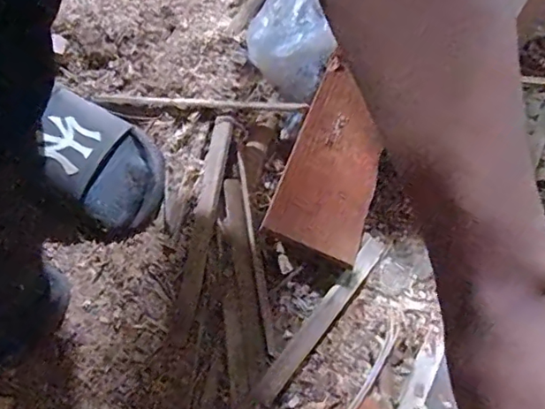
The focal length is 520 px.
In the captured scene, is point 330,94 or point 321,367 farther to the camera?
point 330,94

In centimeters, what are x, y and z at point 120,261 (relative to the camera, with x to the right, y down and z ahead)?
(-14.3, 5.4, 47.5)

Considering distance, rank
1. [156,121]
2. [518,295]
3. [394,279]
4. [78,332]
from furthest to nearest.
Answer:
1. [156,121]
2. [394,279]
3. [78,332]
4. [518,295]

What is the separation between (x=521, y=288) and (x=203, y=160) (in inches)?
13.30

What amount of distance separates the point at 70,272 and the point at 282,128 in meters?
0.263

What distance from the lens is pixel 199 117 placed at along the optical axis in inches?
21.28

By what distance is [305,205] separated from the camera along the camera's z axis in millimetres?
478

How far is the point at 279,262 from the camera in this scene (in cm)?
49.7

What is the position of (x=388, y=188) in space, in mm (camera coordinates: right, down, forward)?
(112, -15, 518)

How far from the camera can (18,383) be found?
17.06 inches

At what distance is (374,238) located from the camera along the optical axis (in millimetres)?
508

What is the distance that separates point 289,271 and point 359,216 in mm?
85

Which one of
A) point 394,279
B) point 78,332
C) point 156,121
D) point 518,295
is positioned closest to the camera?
point 518,295

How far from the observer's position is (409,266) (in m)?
0.497

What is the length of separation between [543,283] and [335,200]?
0.235 metres

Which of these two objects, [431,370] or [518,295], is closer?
[518,295]

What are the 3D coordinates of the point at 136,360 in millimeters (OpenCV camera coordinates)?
(-120, 138, 444)

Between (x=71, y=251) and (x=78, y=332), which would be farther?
(x=71, y=251)

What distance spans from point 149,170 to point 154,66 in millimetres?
140

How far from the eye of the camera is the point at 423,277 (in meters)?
0.490

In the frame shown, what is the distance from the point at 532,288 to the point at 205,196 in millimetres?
318

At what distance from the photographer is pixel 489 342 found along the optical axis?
256 mm

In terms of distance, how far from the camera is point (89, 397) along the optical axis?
424mm
